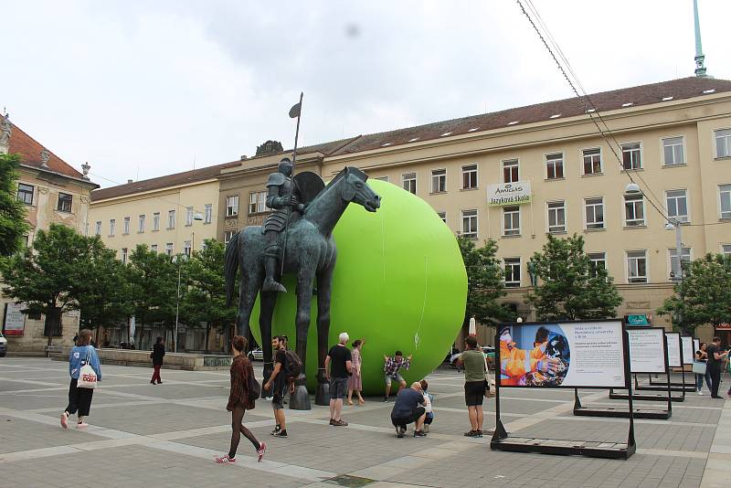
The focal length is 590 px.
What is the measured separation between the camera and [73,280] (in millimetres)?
39594

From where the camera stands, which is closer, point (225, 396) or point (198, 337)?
point (225, 396)

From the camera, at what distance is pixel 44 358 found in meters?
36.4

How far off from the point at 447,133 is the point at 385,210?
3461 centimetres

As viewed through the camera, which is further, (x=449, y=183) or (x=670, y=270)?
(x=449, y=183)

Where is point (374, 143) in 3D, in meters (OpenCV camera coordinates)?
(0.79, -9.07, 53.31)

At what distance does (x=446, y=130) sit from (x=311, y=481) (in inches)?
1794

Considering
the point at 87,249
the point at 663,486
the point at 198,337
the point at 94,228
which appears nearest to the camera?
the point at 663,486

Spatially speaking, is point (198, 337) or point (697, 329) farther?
point (198, 337)

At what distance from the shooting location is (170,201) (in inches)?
2480

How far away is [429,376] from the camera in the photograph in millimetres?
27578

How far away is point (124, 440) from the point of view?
9250 millimetres

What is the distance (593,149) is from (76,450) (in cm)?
3888

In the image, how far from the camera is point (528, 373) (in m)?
9.55

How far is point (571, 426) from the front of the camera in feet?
39.8

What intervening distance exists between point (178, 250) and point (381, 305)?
165 feet

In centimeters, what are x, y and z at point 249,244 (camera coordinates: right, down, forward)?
(-287, 1, 1461)

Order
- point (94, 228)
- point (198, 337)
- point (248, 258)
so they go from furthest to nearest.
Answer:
point (94, 228)
point (198, 337)
point (248, 258)

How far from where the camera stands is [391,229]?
14.8 m

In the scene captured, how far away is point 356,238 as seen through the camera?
587 inches

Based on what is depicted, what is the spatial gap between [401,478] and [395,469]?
0.52 metres

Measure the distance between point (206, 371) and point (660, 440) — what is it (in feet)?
68.5

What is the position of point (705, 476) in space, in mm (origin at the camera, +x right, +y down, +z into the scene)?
(4340, 2965, 7496)
